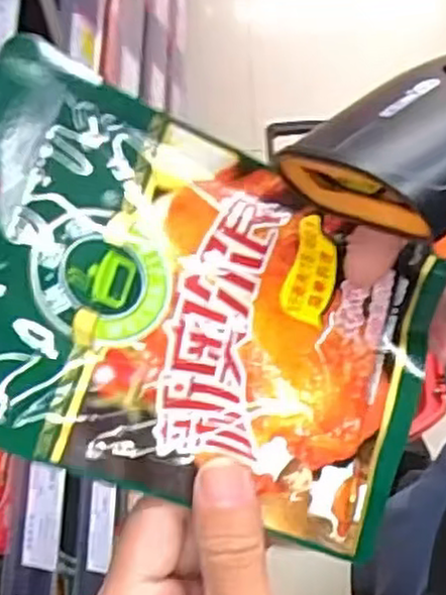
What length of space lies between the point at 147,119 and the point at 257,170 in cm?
4.2

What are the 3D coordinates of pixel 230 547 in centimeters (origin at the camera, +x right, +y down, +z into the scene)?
(0.2, 8.0, 22.4)

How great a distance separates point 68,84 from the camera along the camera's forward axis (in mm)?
261

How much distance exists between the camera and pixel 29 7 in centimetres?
57.1

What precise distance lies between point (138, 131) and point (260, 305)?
0.238 feet

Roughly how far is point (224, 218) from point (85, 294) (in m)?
0.057

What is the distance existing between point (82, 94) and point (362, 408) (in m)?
0.143

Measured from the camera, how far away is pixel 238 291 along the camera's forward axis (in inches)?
10.18

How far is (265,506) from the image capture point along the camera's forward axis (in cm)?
24.5

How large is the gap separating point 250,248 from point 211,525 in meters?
0.098

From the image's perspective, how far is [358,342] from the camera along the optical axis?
26.5cm

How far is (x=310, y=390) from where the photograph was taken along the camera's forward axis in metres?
0.254

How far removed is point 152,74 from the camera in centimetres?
125.2

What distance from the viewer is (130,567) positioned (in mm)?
231

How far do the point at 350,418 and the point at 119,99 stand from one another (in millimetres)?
135

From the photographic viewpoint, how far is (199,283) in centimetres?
25.6

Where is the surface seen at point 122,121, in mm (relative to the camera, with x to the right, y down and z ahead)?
(-33, -58, 267)

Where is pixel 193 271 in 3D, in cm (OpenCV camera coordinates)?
(-1.0, -0.8, 25.7)
